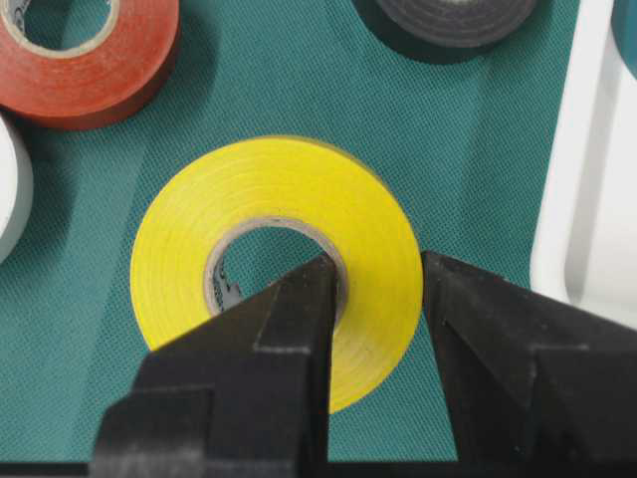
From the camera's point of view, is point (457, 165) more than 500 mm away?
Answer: no
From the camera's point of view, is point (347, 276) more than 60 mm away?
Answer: yes
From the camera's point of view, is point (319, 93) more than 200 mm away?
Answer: yes
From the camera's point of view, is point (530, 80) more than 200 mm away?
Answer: yes
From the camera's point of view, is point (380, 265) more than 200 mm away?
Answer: no
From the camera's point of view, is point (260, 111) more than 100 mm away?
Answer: yes
